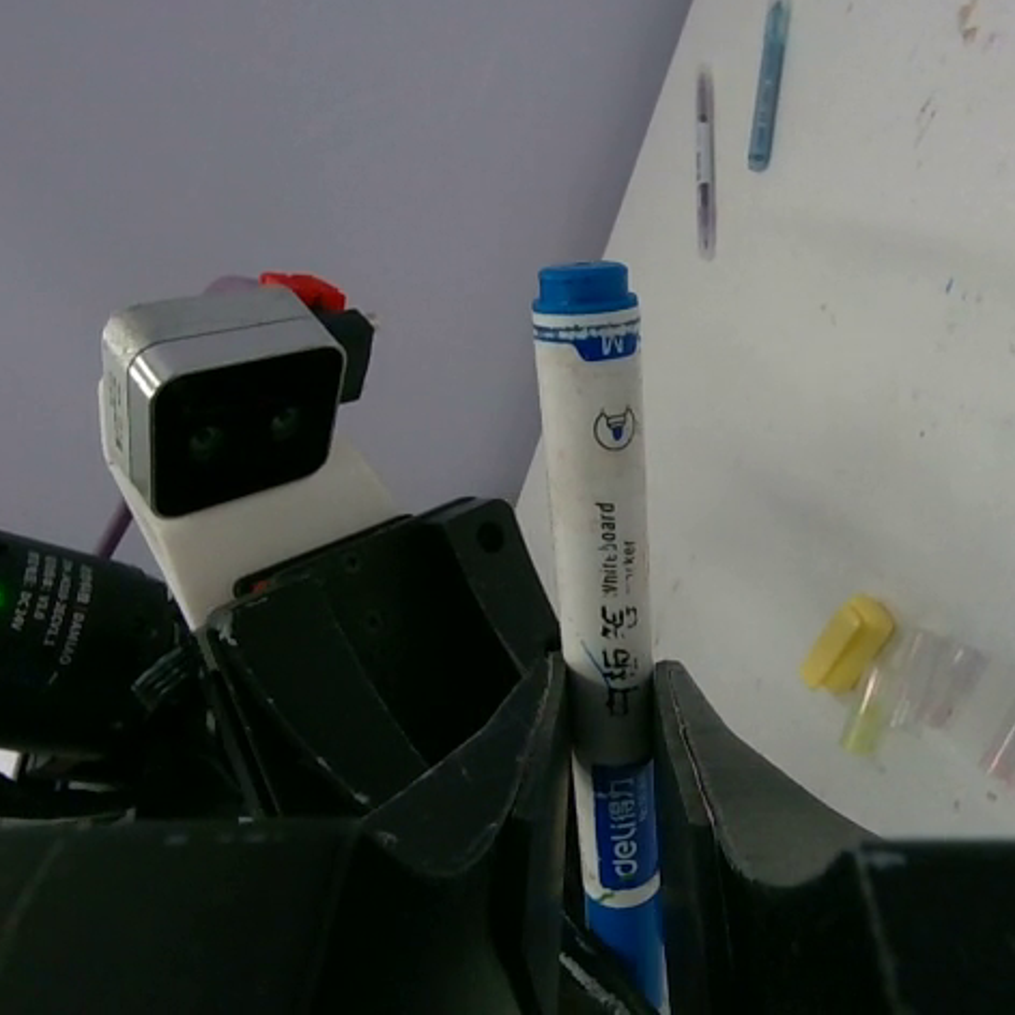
Prompt: Camera-to-little yellow cap range?
Response: 34.2 centimeters

Prompt: What depth would a depth sensor at the camera report for the white marker?
Response: 12.1 centimeters

Prompt: Next: overall length of the little yellow cap.
Response: 4.4 centimeters

Prompt: The little yellow cap — how wide is it in reality?
Response: 2.3 centimeters

